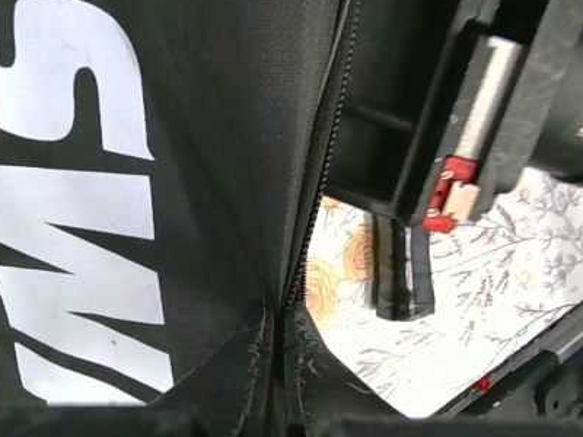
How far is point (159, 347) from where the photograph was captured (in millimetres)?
220

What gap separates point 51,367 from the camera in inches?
8.33

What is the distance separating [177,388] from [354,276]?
0.21m

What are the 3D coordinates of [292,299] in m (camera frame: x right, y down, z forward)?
(0.000, 0.018, 0.127)

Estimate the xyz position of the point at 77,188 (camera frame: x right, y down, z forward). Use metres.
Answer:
(-0.077, -0.011, 0.205)

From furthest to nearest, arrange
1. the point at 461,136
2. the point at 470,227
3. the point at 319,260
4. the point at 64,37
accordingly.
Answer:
the point at 470,227
the point at 319,260
the point at 64,37
the point at 461,136

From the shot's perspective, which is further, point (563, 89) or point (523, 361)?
point (523, 361)

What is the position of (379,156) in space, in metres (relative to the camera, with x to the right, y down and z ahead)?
(0.025, -0.017, 0.160)

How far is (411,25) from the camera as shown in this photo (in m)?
0.15

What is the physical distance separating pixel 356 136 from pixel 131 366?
0.13m

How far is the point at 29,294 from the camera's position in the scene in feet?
0.67

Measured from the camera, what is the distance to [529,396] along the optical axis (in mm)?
383

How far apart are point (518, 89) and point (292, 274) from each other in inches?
2.72

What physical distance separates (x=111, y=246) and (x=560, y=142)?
154mm

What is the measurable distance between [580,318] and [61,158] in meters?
0.37

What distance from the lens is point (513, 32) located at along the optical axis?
14.0 centimetres

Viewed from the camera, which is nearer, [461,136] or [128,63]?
[461,136]

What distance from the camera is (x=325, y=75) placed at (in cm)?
11.8

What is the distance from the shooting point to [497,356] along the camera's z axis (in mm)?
363

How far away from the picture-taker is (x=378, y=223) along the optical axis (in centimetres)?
29.0

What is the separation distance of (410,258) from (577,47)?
6.03 inches

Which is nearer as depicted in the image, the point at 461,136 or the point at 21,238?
the point at 461,136

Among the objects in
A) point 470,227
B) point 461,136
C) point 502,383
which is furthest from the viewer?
point 502,383
